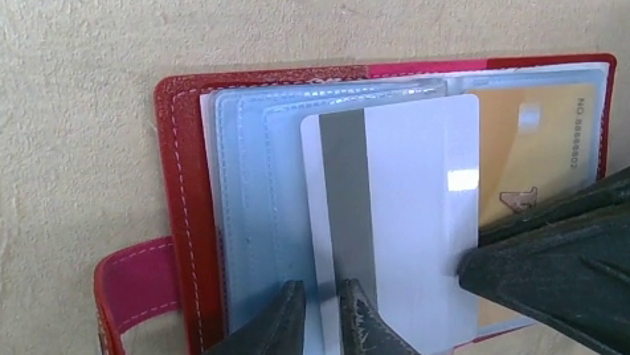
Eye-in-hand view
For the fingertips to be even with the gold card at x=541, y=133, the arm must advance 5 cm.
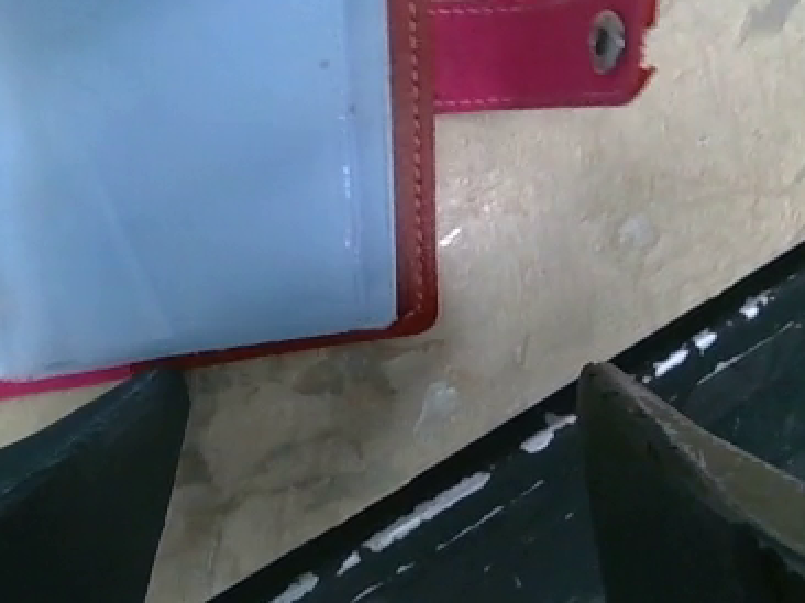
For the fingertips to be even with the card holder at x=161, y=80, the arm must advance 3 cm.
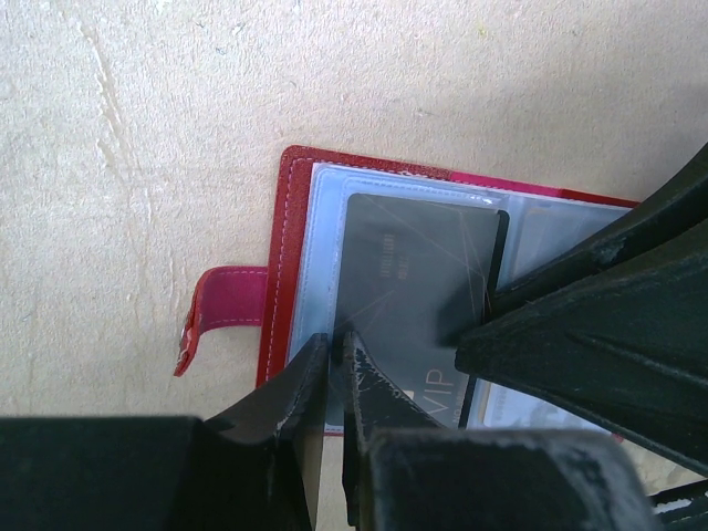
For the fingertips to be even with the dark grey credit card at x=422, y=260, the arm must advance 2 cm.
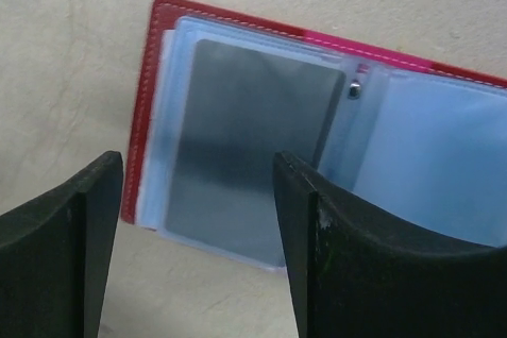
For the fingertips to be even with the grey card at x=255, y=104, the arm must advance 2 cm.
